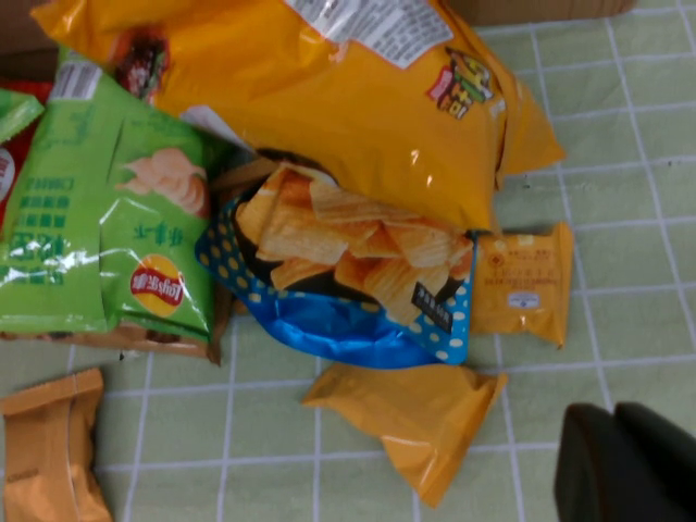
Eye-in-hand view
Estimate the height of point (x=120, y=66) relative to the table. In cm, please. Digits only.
11.1

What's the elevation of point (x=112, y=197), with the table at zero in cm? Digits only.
7.1

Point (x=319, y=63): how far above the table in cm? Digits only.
13.0

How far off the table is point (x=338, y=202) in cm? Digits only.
6.9

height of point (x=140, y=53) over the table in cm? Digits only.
11.3

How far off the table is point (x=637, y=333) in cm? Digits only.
0.0

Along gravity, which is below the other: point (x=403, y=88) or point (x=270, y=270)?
point (x=270, y=270)

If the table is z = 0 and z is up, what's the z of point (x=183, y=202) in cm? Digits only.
6.4

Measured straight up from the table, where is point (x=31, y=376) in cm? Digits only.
0.0

